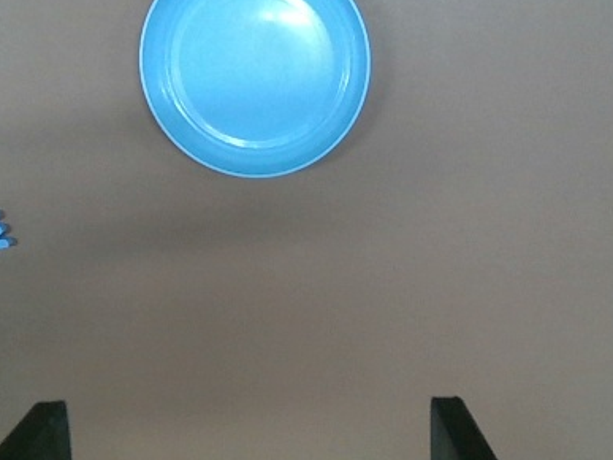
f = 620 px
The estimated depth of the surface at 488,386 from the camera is 25.1 in.
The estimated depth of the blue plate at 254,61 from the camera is 20.8 in.
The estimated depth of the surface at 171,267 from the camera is 23.7 in.
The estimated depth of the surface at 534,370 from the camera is 24.8 in.
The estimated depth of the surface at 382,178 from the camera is 22.3 in.
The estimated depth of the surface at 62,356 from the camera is 25.2 in.
